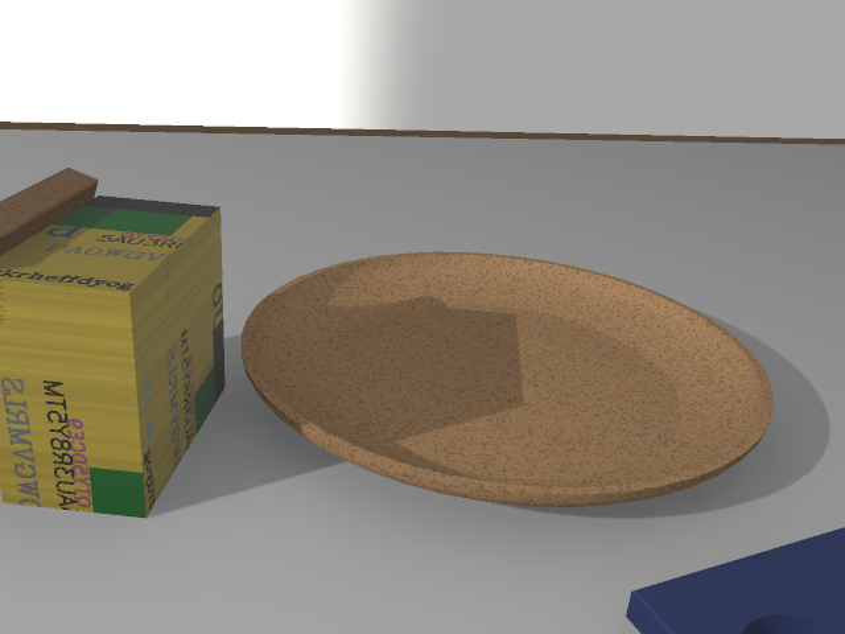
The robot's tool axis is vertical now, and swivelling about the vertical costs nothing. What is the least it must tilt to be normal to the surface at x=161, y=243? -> 0°
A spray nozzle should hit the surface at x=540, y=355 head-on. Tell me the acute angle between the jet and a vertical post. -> 0°
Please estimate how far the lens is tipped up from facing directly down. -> 66°
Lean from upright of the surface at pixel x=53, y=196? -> 71°
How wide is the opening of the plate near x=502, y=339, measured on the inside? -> 18.0 cm
